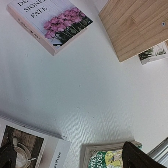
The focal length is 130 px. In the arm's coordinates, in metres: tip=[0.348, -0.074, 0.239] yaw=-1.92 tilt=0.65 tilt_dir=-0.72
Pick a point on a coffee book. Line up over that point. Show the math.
Coffee book: pixel (25, 147)
Where the gripper would land: (46, 120)
Gap right in the image ≈ -0.054 m
Gap up in the image ≈ -0.062 m
Image right, in the arm's axes = (cos(yaw), sin(yaw)) = (cos(-1.92), sin(-1.92)) = (-0.342, -0.940)
Image up, in the arm's axes = (-sin(yaw), cos(yaw)) = (0.940, -0.342)
Move = gap right × image right + gap up × image up = -0.054 × (-0.342, -0.940) + (-0.062) × (0.940, -0.342) = (-0.040, 0.072) m
New position = tip + move = (0.348, -0.074) + (-0.040, 0.072) = (0.308, -0.002) m
Length of the move = √((-0.040)² + 0.072²) = 0.082 m
Lined up already (within 0.02 m)? 0.082 ≥ 0.02, so no
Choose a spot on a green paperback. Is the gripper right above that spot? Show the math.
Green paperback: pixel (107, 161)
Where the gripper would land: (46, 120)
Gap right in the image ≈ 0.169 m
Gap up in the image ≈ -0.132 m
Image right, in the arm's axes = (cos(yaw), sin(yaw)) = (cos(-1.92), sin(-1.92)) = (-0.342, -0.940)
Image up, in the arm's axes = (-sin(yaw), cos(yaw)) = (0.940, -0.342)
Move = gap right × image right + gap up × image up = 0.169 × (-0.342, -0.940) + (-0.132) × (0.940, -0.342) = (-0.182, -0.114) m
New position = tip + move = (0.348, -0.074) + (-0.182, -0.114) = (0.166, -0.188) m
Length of the move = √((-0.182)² + (-0.114)²) = 0.215 m
Lined up (within 0.02 m)? 0.215 ≥ 0.02, so no
